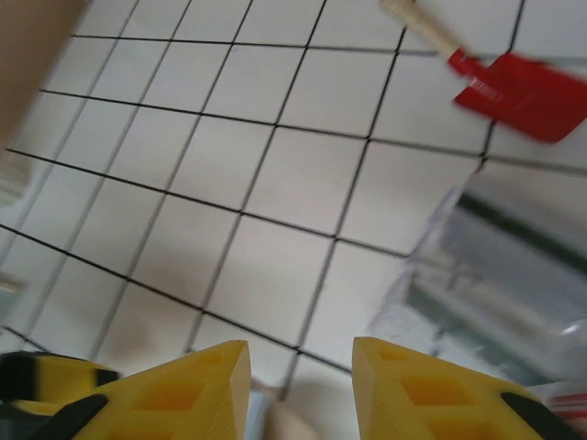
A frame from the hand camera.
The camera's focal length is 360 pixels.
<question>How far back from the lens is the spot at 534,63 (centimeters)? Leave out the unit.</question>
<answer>30.1</answer>
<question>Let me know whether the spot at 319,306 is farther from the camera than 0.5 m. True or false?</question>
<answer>False</answer>
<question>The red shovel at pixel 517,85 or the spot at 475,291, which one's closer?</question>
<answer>spot at 475,291</answer>
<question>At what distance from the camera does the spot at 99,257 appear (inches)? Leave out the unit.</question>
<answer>15.6</answer>
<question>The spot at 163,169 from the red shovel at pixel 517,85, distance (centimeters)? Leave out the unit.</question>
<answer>35.4</answer>
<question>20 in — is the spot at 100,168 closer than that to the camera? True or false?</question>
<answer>True</answer>
